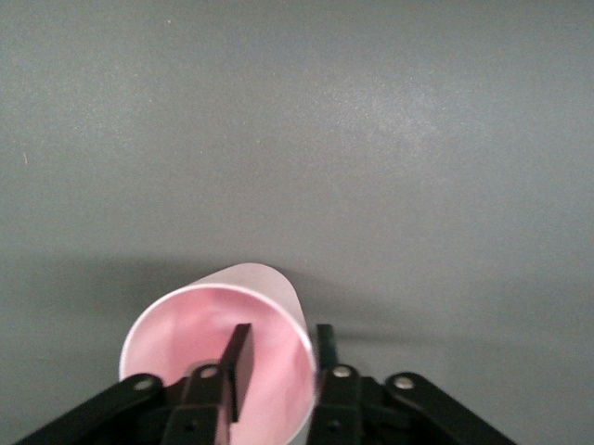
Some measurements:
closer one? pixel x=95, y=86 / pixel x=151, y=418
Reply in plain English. That would be pixel x=151, y=418.
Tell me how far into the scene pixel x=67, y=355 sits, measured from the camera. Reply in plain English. About 21.4 centimetres from the camera.
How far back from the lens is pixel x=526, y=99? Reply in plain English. It's about 22.0 centimetres away.
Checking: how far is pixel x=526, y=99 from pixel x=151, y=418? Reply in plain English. 25.5 centimetres
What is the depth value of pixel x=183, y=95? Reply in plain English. I'd say 21.0 centimetres.
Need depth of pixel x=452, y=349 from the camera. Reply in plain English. About 22.5 centimetres from the camera.
